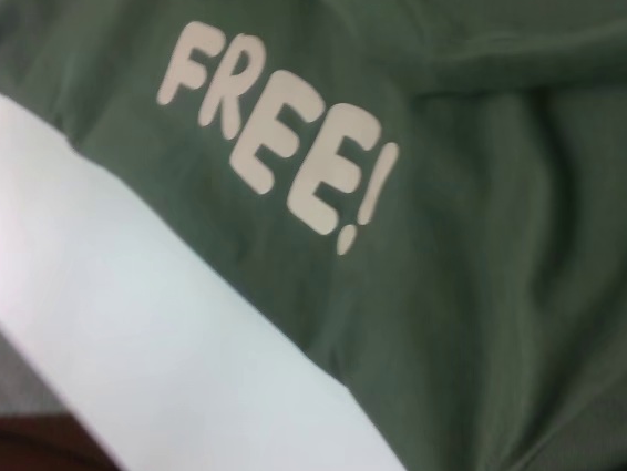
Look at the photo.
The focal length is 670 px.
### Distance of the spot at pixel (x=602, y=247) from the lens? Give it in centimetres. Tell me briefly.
About 22.1 centimeters.

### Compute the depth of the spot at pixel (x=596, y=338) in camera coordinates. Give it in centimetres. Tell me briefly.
21.7 centimeters or so.

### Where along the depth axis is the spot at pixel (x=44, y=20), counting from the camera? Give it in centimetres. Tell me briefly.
Approximately 46.0 centimeters.

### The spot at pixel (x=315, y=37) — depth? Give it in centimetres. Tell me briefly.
Estimated at 31.2 centimeters.

